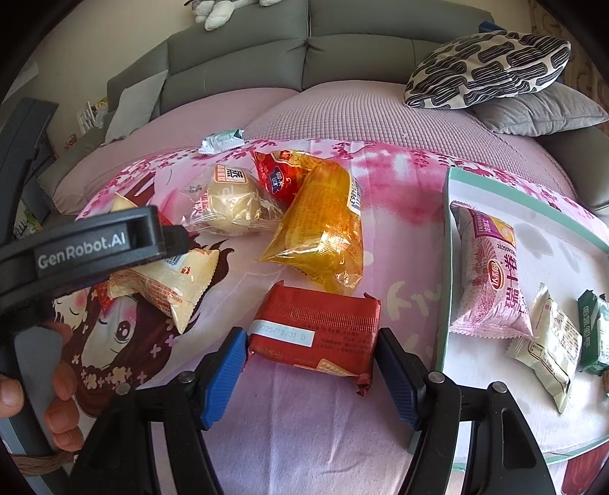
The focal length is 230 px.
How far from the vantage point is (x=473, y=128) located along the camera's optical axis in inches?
11.10

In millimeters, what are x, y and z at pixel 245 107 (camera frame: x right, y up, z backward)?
(-178, 456, -528)

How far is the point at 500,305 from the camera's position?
0.093 metres

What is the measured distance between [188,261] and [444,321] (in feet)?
0.529

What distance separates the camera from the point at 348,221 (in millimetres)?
132

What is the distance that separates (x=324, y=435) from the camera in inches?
3.97

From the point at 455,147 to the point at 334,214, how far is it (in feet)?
0.932

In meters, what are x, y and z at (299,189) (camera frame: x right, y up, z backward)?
(-0.007, 0.056, -0.159)

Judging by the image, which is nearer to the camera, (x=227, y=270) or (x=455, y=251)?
(x=455, y=251)

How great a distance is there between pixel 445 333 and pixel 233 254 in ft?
0.514

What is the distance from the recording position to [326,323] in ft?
0.368

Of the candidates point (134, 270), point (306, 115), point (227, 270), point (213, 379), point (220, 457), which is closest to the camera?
point (213, 379)

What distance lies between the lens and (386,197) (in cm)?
20.2

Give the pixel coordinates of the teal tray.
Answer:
(447, 267)

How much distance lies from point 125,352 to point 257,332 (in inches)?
5.08

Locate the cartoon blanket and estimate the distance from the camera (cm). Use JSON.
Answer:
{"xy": [400, 236], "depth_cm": 17.3}

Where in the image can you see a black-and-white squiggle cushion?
[487, 69]

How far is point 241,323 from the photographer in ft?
0.477

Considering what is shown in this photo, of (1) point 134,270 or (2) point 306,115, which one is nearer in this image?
(1) point 134,270

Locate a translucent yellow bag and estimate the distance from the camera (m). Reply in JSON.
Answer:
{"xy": [324, 232], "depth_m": 0.126}

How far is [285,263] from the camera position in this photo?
0.126 meters
